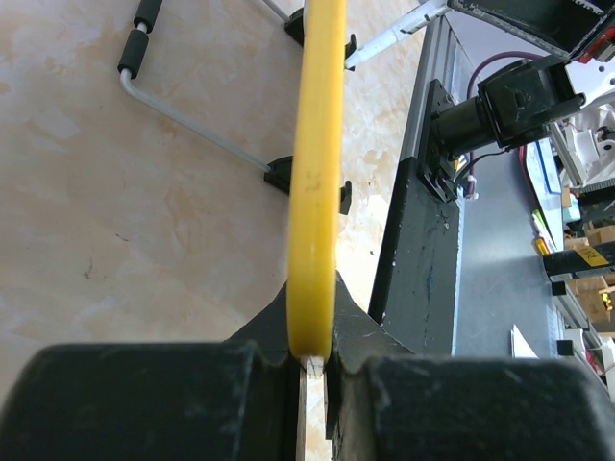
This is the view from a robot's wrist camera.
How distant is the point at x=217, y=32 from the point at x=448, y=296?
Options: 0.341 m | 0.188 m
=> 0.341 m
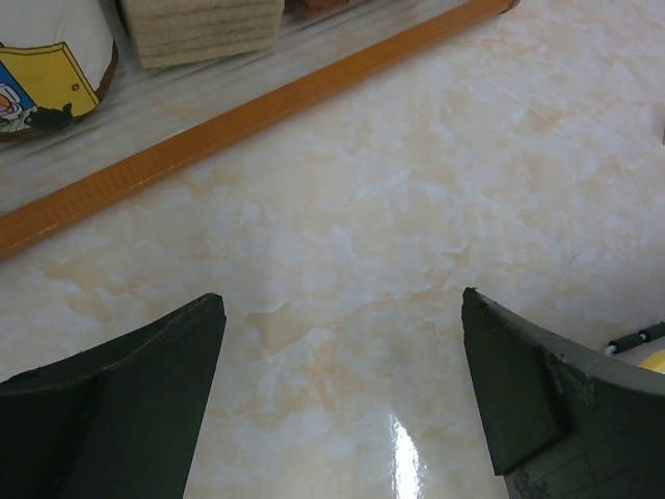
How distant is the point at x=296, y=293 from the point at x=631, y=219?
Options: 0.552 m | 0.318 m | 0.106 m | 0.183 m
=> 0.318 m
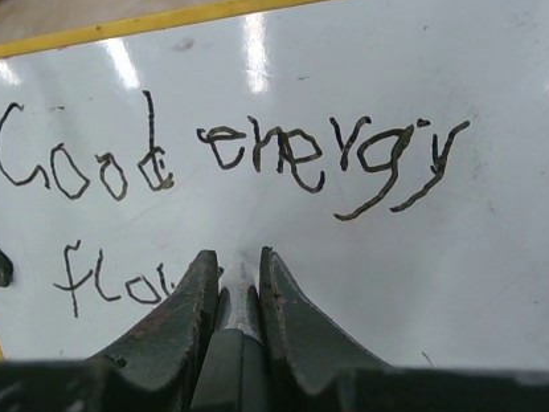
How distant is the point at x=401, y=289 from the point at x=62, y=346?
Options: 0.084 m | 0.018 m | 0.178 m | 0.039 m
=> 0.178 m
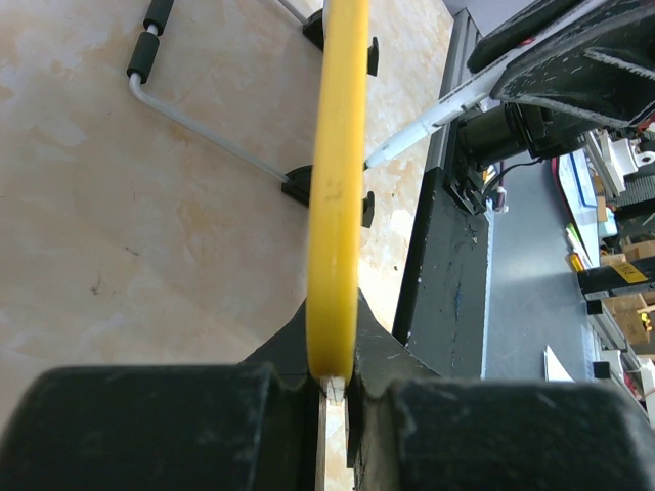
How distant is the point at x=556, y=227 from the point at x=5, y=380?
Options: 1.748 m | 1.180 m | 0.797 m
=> 0.797 m
